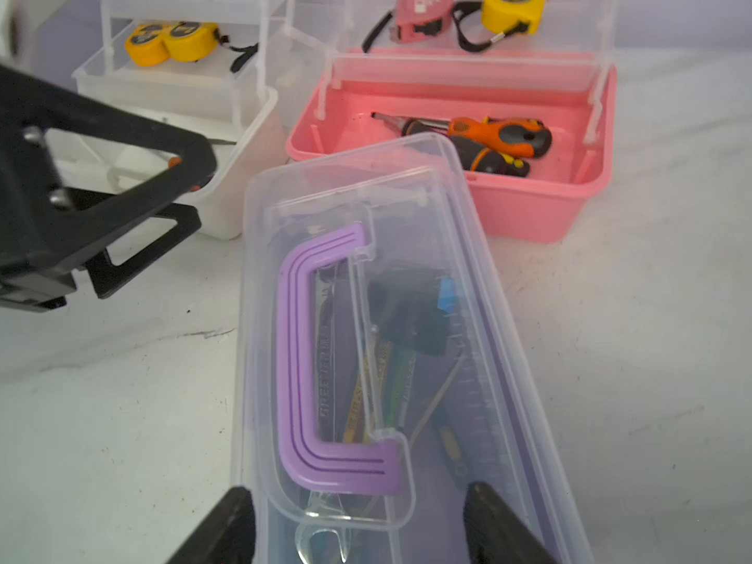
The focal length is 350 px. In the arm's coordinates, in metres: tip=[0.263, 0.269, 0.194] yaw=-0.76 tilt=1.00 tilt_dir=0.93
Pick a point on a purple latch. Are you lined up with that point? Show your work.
Purple latch: at (329, 466)
Where the gripper would land if lowered straight down: (404, 519)
Offset right in the image: about -0.024 m
Offset up in the image: about 0.017 m
Image right, in the arm's axes = (cos(yaw), sin(yaw)) = (cos(-0.76), sin(-0.76)) = (0.725, -0.689)
Image up, in the arm's axes = (-sin(yaw), cos(yaw)) = (0.689, 0.725)
Move = offset right * image right + offset up * image up = -0.024 * (0.725, -0.689) + 0.017 * (0.689, 0.725) = (-0.006, 0.029) m
Goal = tip + move = (0.263, 0.269) + (-0.006, 0.029) = (0.257, 0.298) m
Distance to move = sqrt((-0.006)^2 + 0.029^2) = 0.030 m
Lined up (within 0.02 m)? 0.030 >= 0.02, so no
